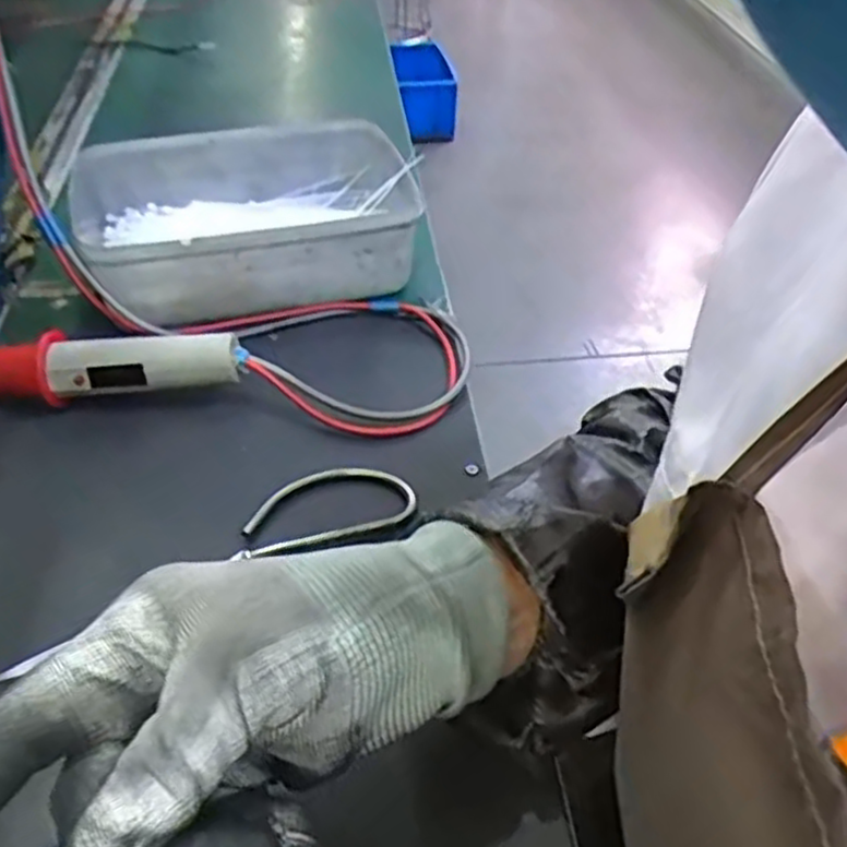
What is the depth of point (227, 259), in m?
0.539
